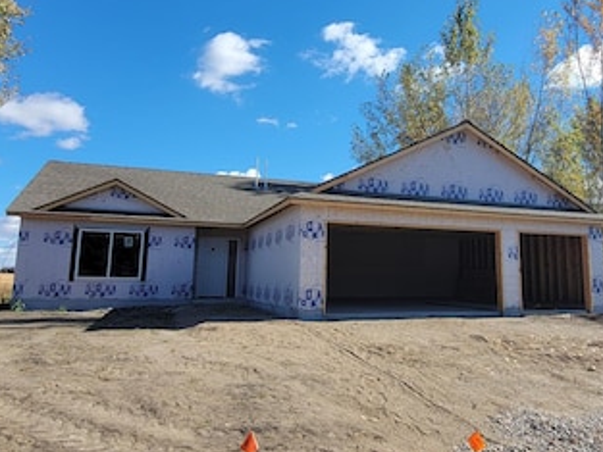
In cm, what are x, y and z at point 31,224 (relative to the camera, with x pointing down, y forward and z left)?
(-12, 1688, 805)

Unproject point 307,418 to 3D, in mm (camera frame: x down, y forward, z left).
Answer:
(2023, 5571, -108)

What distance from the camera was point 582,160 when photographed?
80.4 feet

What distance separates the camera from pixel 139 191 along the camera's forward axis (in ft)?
57.5

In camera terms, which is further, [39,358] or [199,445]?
[39,358]

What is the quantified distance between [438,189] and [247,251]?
7812 mm

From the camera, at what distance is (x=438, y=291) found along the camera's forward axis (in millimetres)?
21878

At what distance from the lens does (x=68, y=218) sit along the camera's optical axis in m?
16.9

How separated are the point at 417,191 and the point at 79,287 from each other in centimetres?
1083

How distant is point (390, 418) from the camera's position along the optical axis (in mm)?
5851

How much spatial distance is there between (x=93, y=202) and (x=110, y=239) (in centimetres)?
128

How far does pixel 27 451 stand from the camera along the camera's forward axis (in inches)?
185

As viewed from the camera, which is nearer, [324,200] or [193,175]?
[324,200]

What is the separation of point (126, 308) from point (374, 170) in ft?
28.8

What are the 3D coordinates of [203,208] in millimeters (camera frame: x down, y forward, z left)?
(-676, 19064, 3370)

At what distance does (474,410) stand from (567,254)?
11498 mm

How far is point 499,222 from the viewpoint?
14.0 m

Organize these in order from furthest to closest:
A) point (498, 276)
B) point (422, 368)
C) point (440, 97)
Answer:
1. point (440, 97)
2. point (498, 276)
3. point (422, 368)

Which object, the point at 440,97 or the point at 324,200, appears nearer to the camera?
the point at 324,200

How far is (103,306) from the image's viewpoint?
17.1m

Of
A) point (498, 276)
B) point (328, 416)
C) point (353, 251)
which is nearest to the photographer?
point (328, 416)

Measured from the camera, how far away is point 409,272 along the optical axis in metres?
21.9

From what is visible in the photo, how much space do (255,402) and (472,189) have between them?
10.5 metres
